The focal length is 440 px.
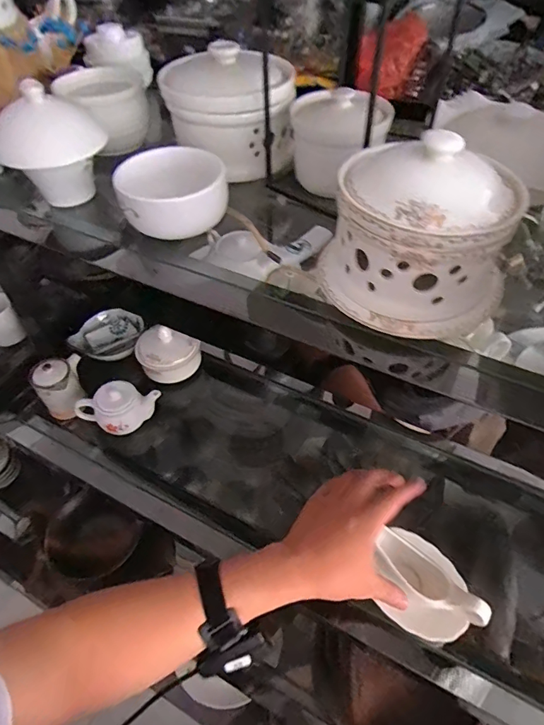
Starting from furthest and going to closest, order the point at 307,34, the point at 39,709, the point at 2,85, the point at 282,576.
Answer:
the point at 307,34 > the point at 2,85 > the point at 282,576 > the point at 39,709

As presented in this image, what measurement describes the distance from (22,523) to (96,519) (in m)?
0.305

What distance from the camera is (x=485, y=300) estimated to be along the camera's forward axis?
0.329 meters

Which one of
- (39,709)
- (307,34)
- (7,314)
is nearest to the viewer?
(39,709)

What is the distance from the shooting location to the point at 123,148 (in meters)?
0.521

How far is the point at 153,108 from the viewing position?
0.669 meters

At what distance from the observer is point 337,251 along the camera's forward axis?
0.335 metres

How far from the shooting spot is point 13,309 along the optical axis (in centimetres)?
80.0

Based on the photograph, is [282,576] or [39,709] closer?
[39,709]

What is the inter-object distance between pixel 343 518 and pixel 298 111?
405mm

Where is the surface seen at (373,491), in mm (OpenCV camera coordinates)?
(107, 136, 465)

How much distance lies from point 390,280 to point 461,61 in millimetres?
1390

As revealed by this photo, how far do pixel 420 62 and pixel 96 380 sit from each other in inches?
52.16

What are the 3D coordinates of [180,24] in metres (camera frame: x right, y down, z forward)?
(-0.265, -0.975, 1.271)

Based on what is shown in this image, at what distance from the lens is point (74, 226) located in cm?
46.7

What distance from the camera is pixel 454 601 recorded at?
18.04 inches

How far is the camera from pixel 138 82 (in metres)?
0.512

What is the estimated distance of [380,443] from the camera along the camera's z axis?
76.2cm

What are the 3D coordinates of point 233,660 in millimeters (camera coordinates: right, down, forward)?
(-37, 287, 424)

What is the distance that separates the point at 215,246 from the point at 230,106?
0.394 metres

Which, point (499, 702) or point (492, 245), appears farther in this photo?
point (499, 702)

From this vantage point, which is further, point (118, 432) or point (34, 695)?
point (118, 432)

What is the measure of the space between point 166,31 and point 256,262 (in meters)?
0.935
